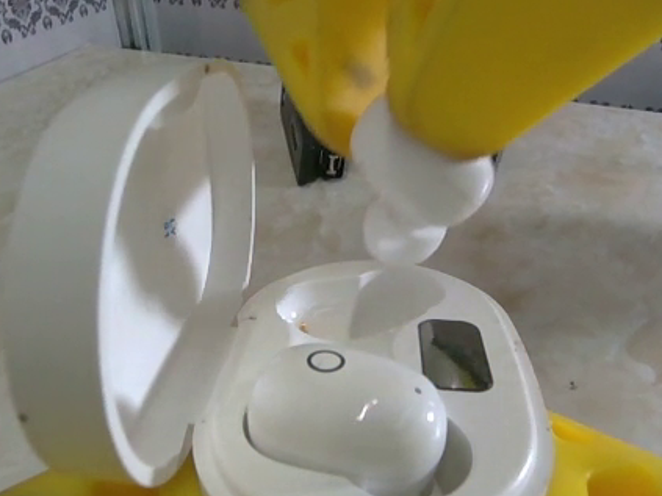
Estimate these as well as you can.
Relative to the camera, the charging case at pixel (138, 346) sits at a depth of 7.1cm.
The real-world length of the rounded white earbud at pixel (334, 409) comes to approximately 2.1cm.
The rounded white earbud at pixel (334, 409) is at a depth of 6.2cm.
